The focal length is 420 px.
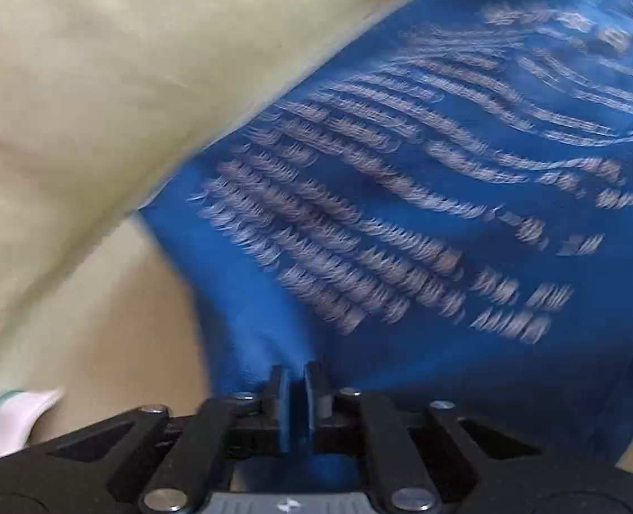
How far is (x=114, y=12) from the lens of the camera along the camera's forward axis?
366 mm

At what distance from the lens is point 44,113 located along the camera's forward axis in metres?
0.375

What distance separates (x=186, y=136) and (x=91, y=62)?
149 millimetres

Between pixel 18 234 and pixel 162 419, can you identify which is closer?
pixel 162 419

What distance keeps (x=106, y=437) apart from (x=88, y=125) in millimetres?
435

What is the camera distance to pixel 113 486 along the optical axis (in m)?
0.059

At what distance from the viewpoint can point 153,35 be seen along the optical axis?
39.6cm

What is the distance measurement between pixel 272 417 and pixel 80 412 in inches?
8.82

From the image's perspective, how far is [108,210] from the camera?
0.471 m

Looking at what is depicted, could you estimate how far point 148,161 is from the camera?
0.470m

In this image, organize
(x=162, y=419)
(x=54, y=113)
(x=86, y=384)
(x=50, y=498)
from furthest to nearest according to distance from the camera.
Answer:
(x=54, y=113)
(x=86, y=384)
(x=162, y=419)
(x=50, y=498)

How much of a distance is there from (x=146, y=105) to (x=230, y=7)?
0.509ft

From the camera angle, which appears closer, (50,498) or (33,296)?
(50,498)

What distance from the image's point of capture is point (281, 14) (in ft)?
1.543

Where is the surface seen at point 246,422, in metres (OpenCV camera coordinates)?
(-0.017, 0.041, 0.099)

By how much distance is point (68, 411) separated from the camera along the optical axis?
0.844 ft

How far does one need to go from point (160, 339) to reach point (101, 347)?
7.5 cm

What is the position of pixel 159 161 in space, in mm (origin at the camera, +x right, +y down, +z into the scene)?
(-188, -118, 478)

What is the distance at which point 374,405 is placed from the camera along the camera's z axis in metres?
0.099

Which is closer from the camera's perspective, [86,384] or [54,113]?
[86,384]

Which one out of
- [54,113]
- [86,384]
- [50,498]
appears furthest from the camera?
[54,113]

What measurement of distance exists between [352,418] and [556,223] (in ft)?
0.354

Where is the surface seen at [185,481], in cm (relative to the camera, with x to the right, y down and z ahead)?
(-2.2, 3.7, 6.1)
